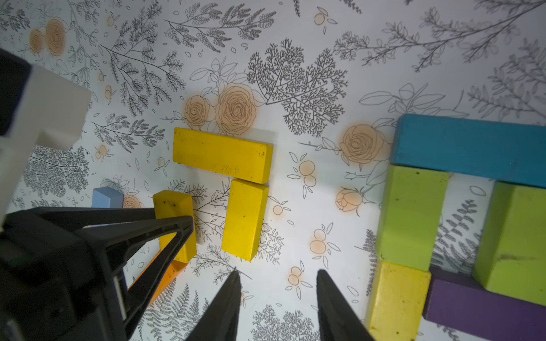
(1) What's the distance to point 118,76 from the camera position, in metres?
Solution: about 0.206 m
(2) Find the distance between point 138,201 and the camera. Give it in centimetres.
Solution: about 21.5 cm
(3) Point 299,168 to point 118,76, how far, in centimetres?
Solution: about 21.6 cm
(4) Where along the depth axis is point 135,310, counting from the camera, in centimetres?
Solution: about 11.3 cm
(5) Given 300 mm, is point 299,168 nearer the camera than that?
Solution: yes
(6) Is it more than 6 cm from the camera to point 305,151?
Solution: yes
